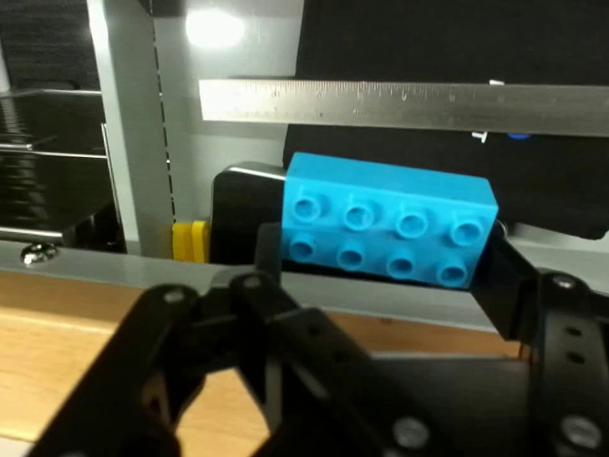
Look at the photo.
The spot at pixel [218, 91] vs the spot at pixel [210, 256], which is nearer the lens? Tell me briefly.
The spot at pixel [218, 91], it seems.

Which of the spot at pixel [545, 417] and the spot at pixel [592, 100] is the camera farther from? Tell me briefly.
The farther one is the spot at pixel [592, 100].

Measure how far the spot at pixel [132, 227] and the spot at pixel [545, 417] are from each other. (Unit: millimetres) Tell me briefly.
approx 281 mm

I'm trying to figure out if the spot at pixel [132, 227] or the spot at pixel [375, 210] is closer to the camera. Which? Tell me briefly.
It looks like the spot at pixel [375, 210] is nearer.

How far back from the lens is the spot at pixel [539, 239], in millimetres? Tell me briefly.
Estimated at 314 mm.

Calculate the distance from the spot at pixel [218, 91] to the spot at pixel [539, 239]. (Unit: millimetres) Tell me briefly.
Best guess: 231 mm.

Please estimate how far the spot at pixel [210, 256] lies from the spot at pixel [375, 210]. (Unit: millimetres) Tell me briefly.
It comes to 221 mm.

